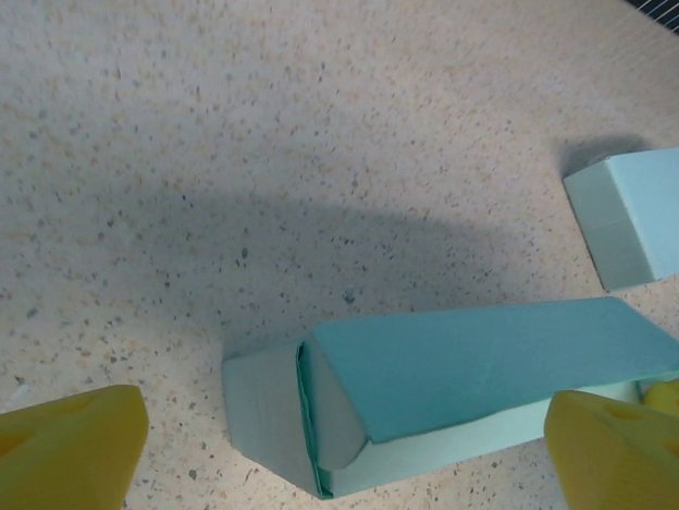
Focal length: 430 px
The paper box located at (481, 364) sits 13.1 centimeters from the camera.
By my estimate, the spot at (221, 67) is 24.5 centimeters from the camera.
The distance from the camera to the spot at (505, 99) is 35.8 centimeters.
The scene depth at the spot at (484, 234) is 30.5 centimeters.
distance from the paper box located at (481, 364) to the spot at (505, 99) is roughly 29.8 centimeters
